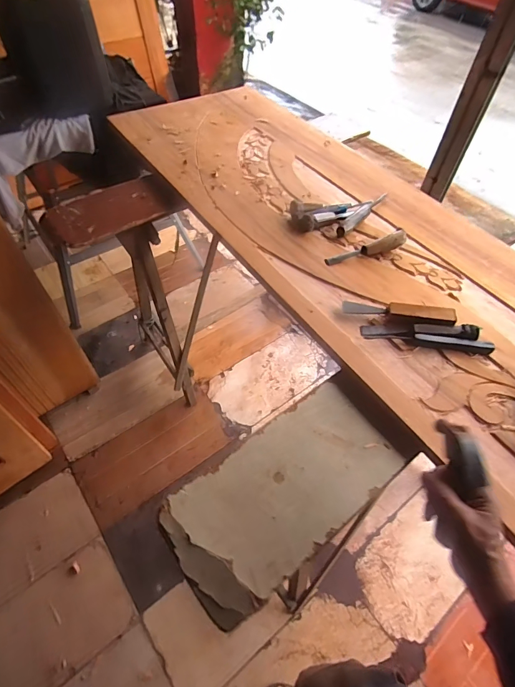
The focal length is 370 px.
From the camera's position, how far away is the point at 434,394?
661mm

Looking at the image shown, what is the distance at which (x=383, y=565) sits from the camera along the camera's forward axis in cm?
129.1

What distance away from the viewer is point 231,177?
1.042 metres

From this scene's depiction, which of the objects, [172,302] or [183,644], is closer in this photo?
[183,644]

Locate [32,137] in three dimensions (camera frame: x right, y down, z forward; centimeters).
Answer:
(-76.2, -69.7, 124.7)

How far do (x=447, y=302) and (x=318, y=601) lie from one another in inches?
41.67

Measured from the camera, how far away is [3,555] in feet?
4.148

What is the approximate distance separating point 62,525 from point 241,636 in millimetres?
720

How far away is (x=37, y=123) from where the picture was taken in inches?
48.52

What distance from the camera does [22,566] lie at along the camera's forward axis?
124.8cm

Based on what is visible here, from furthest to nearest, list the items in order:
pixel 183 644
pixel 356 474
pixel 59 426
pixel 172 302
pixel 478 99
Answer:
1. pixel 172 302
2. pixel 59 426
3. pixel 478 99
4. pixel 183 644
5. pixel 356 474

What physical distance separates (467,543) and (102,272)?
2121 millimetres

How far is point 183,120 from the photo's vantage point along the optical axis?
49.38 inches

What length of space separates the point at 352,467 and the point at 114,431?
1252 millimetres

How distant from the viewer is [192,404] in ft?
5.283

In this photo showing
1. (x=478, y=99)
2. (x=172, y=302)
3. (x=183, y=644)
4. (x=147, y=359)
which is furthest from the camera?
(x=172, y=302)

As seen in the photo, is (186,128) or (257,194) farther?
(186,128)

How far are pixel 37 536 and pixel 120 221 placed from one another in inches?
44.69

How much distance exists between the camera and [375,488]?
58.5 cm

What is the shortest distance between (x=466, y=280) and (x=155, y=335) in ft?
4.061

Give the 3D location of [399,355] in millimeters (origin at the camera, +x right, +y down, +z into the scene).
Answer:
(276, 24, 718)

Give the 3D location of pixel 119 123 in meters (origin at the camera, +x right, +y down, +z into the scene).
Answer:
(-0.448, -0.715, 1.195)

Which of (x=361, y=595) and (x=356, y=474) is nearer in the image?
(x=356, y=474)
